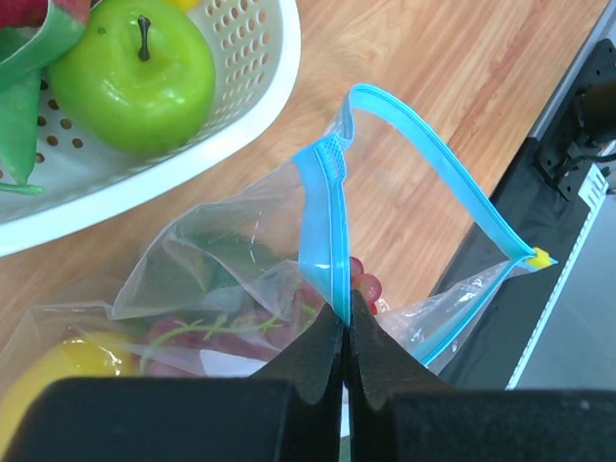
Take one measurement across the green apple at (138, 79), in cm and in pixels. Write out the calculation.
True size: about 7.6 cm
Opposite edges: (96, 134), (187, 16)
Size in pixels = sqrt((187 - 96)^2 + (134 - 16)^2) = 149 px
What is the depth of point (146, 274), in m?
0.257
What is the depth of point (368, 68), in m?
0.352
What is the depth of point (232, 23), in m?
0.260
